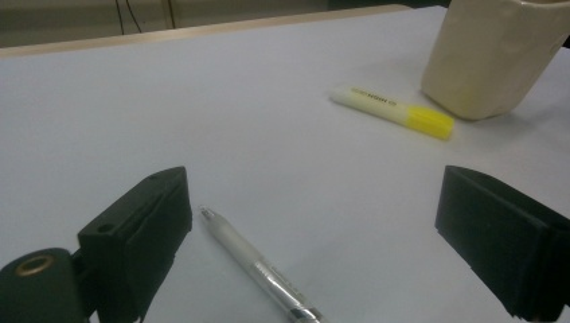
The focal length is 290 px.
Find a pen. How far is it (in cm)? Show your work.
Pixel: (260, 269)
Opposite edges: (250, 278), (267, 261)
Span in the image = √((267 − 250)² + (278 − 261)²) = 24 px
True span ≈ 1.3 cm
Distance from the camera = focal length × true span / span in the image = 290 × 1.3 / 24 = 15.7 cm
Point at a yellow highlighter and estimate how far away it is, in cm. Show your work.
Pixel: (391, 111)
Opposite edges: (335, 90), (451, 129)
Span in the image = √((451 − 335)² + (129 − 90)²) = 122 px
True span ≈ 11.3 cm
Distance from the camera = focal length × true span / span in the image = 290 × 11.3 / 122 = 26.9 cm
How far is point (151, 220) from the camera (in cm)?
6.8
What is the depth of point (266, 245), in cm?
17.7
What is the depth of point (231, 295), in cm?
15.4
